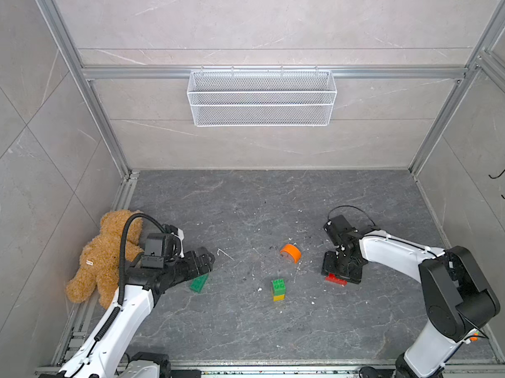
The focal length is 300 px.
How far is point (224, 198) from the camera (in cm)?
114.4
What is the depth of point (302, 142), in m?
1.182
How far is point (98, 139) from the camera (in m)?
1.081
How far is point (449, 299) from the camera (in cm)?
47.5
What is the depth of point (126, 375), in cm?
57.6
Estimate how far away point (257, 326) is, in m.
0.848
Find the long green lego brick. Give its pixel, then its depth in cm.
(197, 284), 90.7 cm
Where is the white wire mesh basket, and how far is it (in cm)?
(213, 103), 95.6 cm
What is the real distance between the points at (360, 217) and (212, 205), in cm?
54.2
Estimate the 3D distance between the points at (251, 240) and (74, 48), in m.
0.789
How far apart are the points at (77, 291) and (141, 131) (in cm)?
58.2
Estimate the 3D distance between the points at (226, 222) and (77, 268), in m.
0.475
